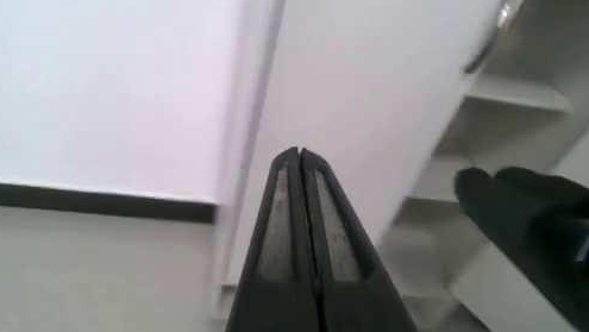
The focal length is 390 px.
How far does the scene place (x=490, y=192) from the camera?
1.614 ft

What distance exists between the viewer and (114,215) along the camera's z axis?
97.4cm

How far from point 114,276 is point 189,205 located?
0.249 m

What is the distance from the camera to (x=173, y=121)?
85.3 centimetres

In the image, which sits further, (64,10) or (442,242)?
(442,242)

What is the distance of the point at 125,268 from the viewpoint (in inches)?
35.17

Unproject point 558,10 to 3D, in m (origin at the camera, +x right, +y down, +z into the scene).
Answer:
(0.485, -0.287, 0.755)

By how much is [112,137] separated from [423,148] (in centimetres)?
65.8

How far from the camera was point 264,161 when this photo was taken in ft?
1.895

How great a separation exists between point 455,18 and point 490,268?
22.71 inches

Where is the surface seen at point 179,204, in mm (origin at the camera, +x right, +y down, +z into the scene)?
(-304, 99, 990)

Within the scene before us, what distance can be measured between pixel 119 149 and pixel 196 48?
1.017ft

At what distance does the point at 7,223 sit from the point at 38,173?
152 millimetres

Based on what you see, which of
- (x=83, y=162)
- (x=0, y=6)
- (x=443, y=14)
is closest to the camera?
(x=443, y=14)

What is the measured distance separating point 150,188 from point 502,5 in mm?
816

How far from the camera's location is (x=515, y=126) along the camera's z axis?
0.817 m

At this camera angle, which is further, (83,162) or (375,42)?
(83,162)

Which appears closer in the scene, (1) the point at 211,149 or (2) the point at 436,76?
(2) the point at 436,76

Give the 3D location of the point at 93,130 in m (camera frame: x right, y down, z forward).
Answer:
(-0.451, -0.080, 0.836)

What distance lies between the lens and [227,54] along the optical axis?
0.775 metres

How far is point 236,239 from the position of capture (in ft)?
2.259

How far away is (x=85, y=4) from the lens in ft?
2.251

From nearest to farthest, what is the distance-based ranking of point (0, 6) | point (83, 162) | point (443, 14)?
point (443, 14) < point (0, 6) < point (83, 162)
